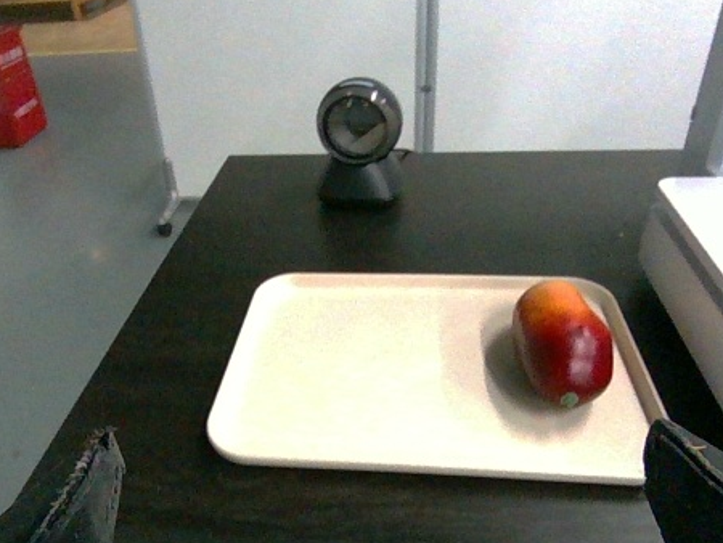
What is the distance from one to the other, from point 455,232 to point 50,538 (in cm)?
61.8

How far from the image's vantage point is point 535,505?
387 mm

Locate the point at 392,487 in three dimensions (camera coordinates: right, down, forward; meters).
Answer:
(0.019, 0.136, 0.401)

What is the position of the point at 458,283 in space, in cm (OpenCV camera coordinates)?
(8.5, 1.1, 58.0)

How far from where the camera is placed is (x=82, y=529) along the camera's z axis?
8.2cm

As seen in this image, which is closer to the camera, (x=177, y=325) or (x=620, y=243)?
(x=177, y=325)

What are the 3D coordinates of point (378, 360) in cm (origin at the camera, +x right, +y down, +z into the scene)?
(1.3, 7.0, 50.1)

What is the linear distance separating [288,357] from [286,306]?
71 millimetres

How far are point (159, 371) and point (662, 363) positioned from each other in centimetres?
38.1

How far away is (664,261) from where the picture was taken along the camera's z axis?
52.7cm

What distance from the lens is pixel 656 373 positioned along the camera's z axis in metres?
0.479

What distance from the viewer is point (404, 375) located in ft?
1.597

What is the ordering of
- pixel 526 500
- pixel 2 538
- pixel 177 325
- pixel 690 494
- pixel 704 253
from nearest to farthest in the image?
pixel 2 538 → pixel 690 494 → pixel 526 500 → pixel 704 253 → pixel 177 325

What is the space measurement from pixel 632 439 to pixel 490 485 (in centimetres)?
10.2

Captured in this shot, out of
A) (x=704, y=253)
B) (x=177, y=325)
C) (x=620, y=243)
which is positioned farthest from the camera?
(x=620, y=243)

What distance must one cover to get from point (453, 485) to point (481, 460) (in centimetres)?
2.6

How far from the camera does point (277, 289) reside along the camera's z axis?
0.581 m

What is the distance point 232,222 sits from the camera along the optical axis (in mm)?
712

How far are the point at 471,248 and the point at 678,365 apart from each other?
22.3 cm

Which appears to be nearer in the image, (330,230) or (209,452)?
(209,452)

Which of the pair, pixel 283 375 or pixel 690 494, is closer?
pixel 690 494

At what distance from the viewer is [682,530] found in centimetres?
9.3

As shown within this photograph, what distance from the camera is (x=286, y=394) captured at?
1.539 feet
